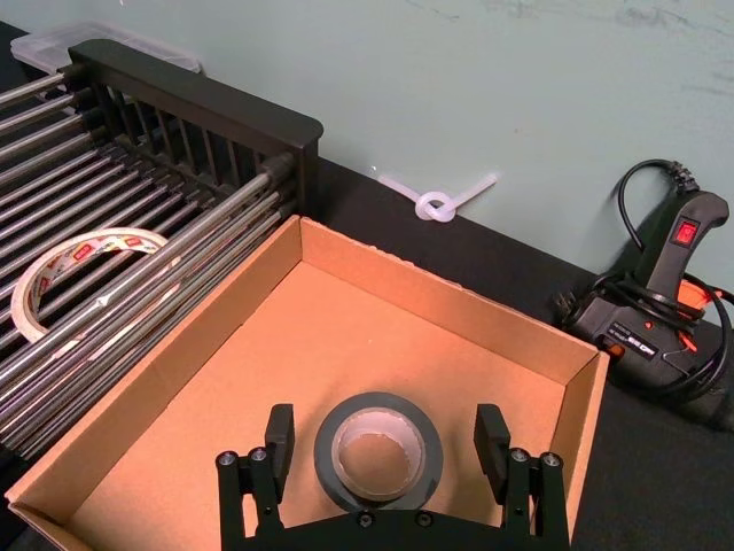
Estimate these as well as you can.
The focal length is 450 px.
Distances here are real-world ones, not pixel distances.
<question>how far apart the spot at pixel (18, 96) and the spot at pixel (76, 356)</question>
<answer>Looks like 0.226m.</answer>
<question>Tell me the distance from the viewpoint to the spot at pixel (18, 96).</question>
<answer>Depth: 0.305m.</answer>
<question>dist the spot at pixel (673, 499) to the spot at pixel (424, 92)?</question>
<answer>They're about 0.279m apart.</answer>
<question>Say how far the spot at pixel (313, 507) is from the spot at pixel (653, 136).</question>
<answer>roughly 0.264m</answer>
